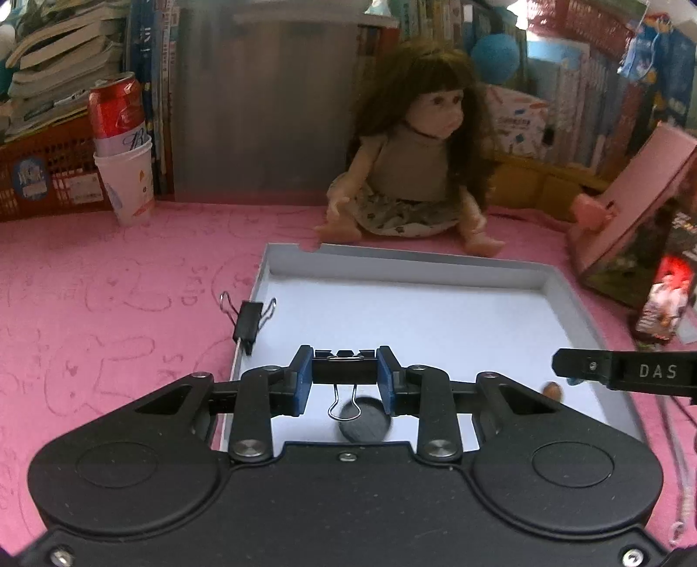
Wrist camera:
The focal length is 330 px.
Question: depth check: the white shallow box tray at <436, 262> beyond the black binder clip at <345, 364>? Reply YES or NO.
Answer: YES

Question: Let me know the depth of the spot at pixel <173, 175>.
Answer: The z-distance from the camera to the spot at pixel <173, 175> is 37.5 cm.

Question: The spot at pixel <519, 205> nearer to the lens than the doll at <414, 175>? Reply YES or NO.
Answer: NO

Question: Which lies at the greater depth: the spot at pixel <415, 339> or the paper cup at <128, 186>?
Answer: For the spot at pixel <415, 339> versus the paper cup at <128, 186>, the deeper object is the paper cup at <128, 186>.

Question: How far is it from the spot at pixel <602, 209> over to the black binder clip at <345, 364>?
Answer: Measured point to point, the spot at pixel <602, 209> and the black binder clip at <345, 364> are 40.0 cm apart.

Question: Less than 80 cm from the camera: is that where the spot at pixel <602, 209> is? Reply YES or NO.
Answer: YES

